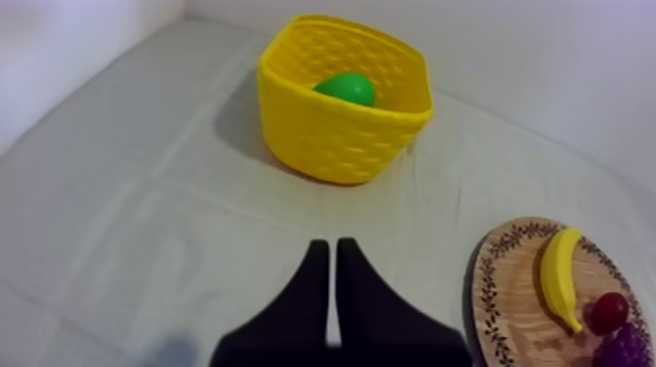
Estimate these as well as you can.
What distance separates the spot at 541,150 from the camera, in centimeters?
64.3 cm

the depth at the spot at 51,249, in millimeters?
288 mm

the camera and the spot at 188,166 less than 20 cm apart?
no

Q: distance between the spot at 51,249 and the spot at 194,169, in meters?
0.185 m

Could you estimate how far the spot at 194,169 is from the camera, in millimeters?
409 mm

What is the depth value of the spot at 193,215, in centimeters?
36.5 cm

